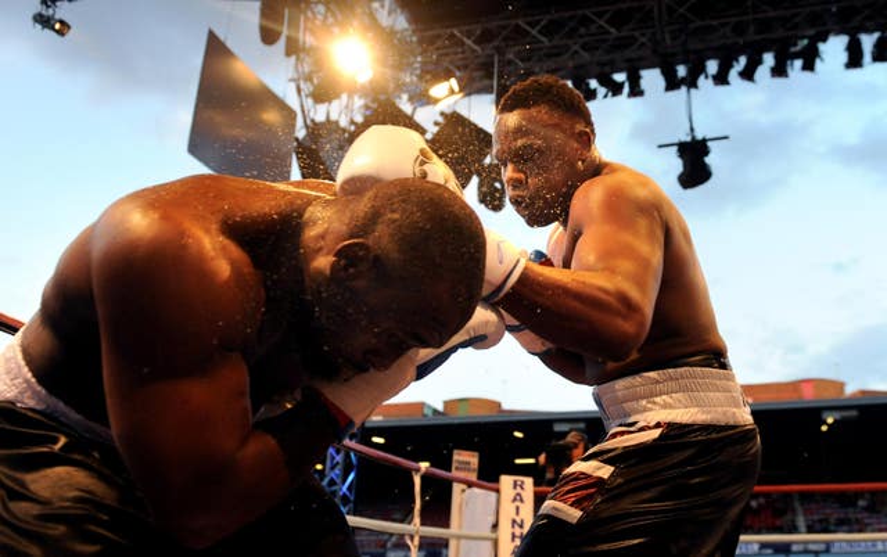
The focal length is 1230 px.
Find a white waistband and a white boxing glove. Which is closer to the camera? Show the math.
White waistband: pixel (674, 398), depth ≈ 218.6 cm
White boxing glove: pixel (390, 161), depth ≈ 185.8 cm
Compare the depths: 185.8 < 218.6
Closer: white boxing glove
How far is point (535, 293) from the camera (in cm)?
193.2
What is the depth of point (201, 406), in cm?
160.5
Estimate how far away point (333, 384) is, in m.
1.799
